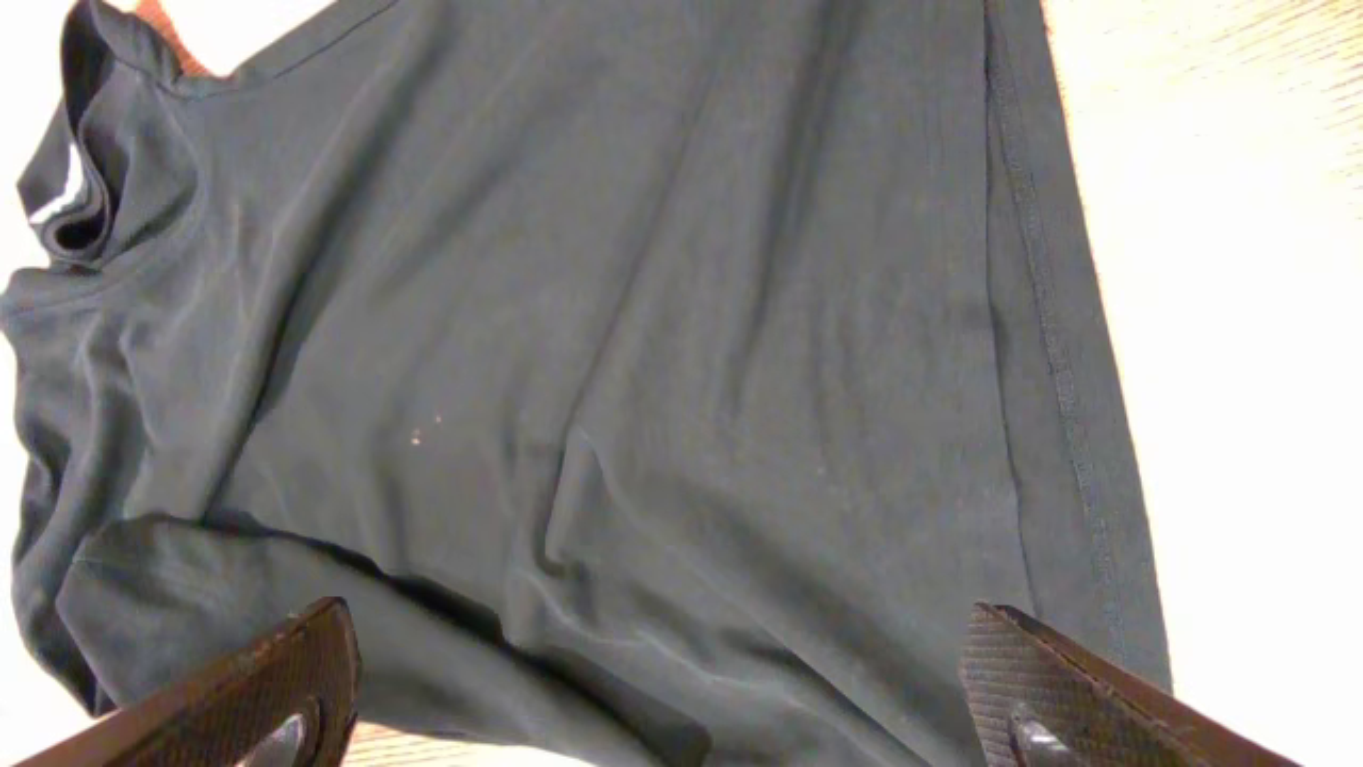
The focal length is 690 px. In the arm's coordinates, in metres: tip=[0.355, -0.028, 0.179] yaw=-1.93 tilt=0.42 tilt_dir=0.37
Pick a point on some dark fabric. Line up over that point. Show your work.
Dark fabric: at (556, 333)
Spot straight below the gripper: (813, 414)
Offset right in the picture ≈ -0.113 m
Offset up in the picture ≈ 0.030 m
Picture right, in the arm's axes = (cos(yaw), sin(yaw)) = (cos(-1.93), sin(-1.93)) = (-0.352, -0.936)
Picture up, in the arm's axes = (-sin(yaw), cos(yaw)) = (0.936, -0.352)
Move = offset right × picture right + offset up × picture up = -0.113 × (-0.352, -0.936) + 0.030 × (0.936, -0.352) = (0.068, 0.095) m
Goal = tip + move = (0.355, -0.028) + (0.068, 0.095) = (0.423, 0.067) m
Distance to move = √(0.068² + 0.095²) = 0.117 m
Lined up already (within 0.02 m)? 0.117 ≥ 0.02, so no
